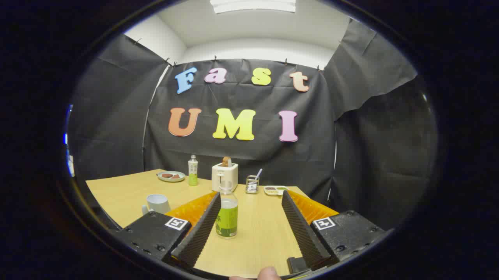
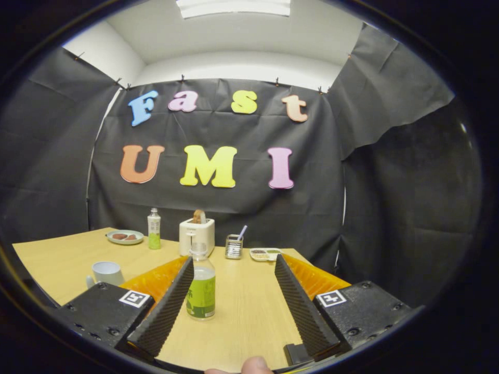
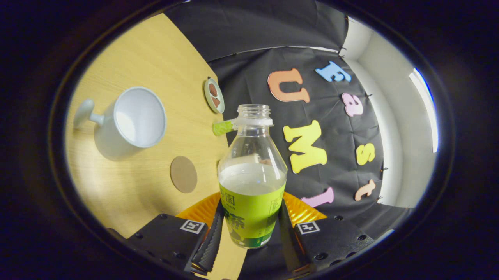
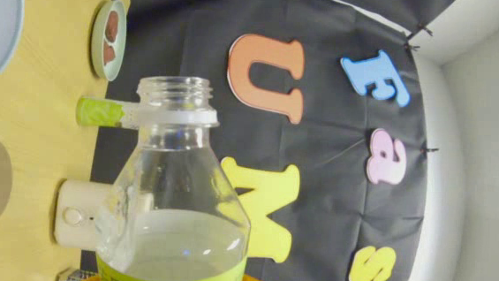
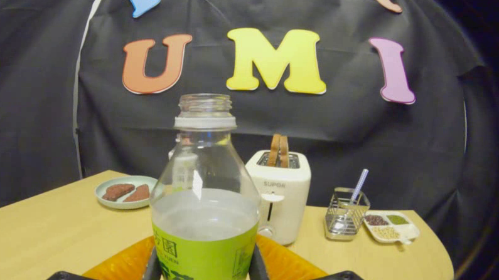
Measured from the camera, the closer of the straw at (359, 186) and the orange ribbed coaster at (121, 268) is the orange ribbed coaster.
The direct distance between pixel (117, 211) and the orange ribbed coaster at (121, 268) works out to 46.9 centimeters.
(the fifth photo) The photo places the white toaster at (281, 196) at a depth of 35.2 centimeters.
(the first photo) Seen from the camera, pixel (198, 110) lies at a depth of 101.1 centimeters.
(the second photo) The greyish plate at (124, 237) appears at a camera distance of 64.6 centimeters.
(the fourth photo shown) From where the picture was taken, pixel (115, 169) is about 71.5 centimeters away.
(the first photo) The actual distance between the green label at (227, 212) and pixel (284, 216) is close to 28.0 centimeters.
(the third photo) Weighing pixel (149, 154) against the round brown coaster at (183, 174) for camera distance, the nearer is pixel (149, 154).
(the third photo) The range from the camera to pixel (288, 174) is 76.1 centimeters.
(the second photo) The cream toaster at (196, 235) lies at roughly 62.6 centimeters from the camera.
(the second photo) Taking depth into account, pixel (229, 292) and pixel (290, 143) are 97.5 centimeters apart.
